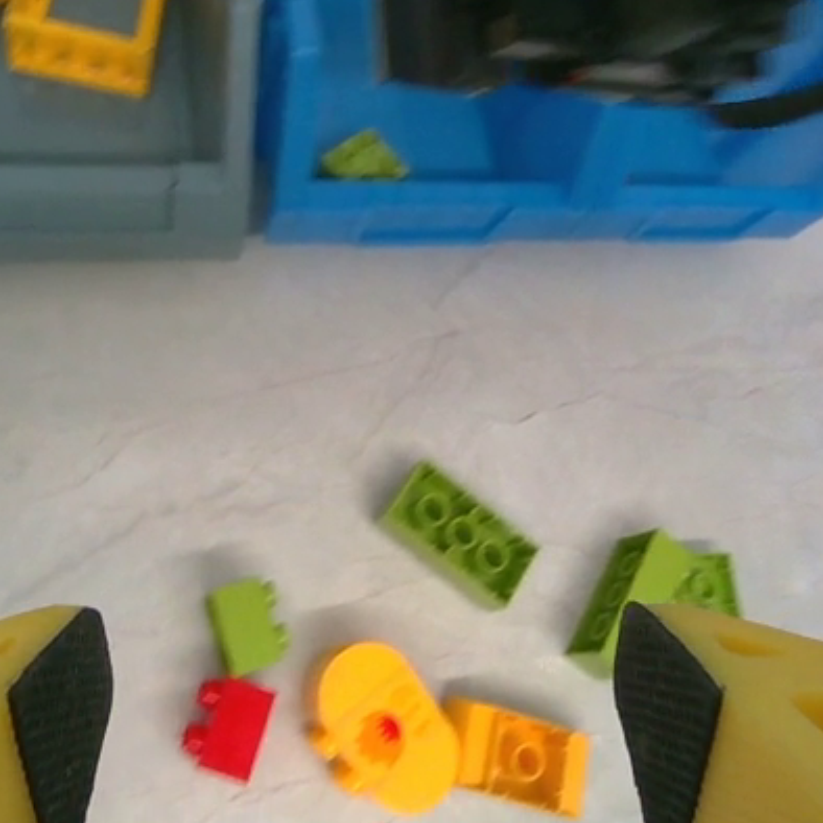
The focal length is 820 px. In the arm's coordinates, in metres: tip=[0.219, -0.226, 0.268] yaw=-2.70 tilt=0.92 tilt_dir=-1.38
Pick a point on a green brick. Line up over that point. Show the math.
Green brick: at (460, 531)
Where the gripper would land: (154, 692)
Error right in the picture ≈ 0.122 m
Error up in the picture ≈ 0.064 m
Picture right, in the arm's axes = (cos(yaw), sin(yaw)) = (cos(-2.70), sin(-2.70)) = (-0.904, -0.427)
Picture up, in the arm's axes = (-sin(yaw), cos(yaw)) = (0.427, -0.904)
Move = error right · picture right + error up · picture up = 0.122 · (-0.904, -0.427) + 0.064 · (0.427, -0.904) = (-0.083, -0.110) m
Goal = tip + move = (0.219, -0.226) + (-0.083, -0.110) = (0.136, -0.336) m
Distance to move = √((-0.083)² + (-0.110)²) = 0.138 m
Lined up to begin with (within 0.02 m)? 0.138 ≥ 0.02, so no
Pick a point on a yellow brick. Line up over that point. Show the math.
Yellow brick: at (516, 757)
Where the gripper would land: (154, 692)
Error right in the picture ≈ 0.142 m
Error up in the picture ≈ -0.024 m
Picture right, in the arm's axes = (cos(yaw), sin(yaw)) = (cos(-2.70), sin(-2.70)) = (-0.904, -0.427)
Picture up, in the arm's axes = (-sin(yaw), cos(yaw)) = (0.427, -0.904)
Move = error right · picture right + error up · picture up = 0.142 · (-0.904, -0.427) + (-0.024) · (0.427, -0.904) = (-0.139, -0.039) m
Goal = tip + move = (0.219, -0.226) + (-0.139, -0.039) = (0.080, -0.265) m
Distance to move = √((-0.139)² + (-0.039)²) = 0.144 m
Lined up to begin with (within 0.02 m)? 0.144 ≥ 0.02, so no
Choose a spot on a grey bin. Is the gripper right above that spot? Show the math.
Grey bin: at (36, 201)
Where the gripper would land: (154, 692)
Error right in the picture ≈ -0.065 m
Error up in the picture ≈ 0.171 m
Picture right, in the arm's axes = (cos(yaw), sin(yaw)) = (cos(-2.70), sin(-2.70)) = (-0.904, -0.427)
Picture up, in the arm's axes = (-sin(yaw), cos(yaw)) = (0.427, -0.904)
Move = error right · picture right + error up · picture up = -0.065 · (-0.904, -0.427) + 0.171 · (0.427, -0.904) = (0.132, -0.127) m
Goal = tip + move = (0.219, -0.226) + (0.132, -0.127) = (0.351, -0.353) m
Distance to move = √(0.132² + (-0.127)²) = 0.183 m
Lined up (within 0.02 m)? 0.183 ≥ 0.02, so no
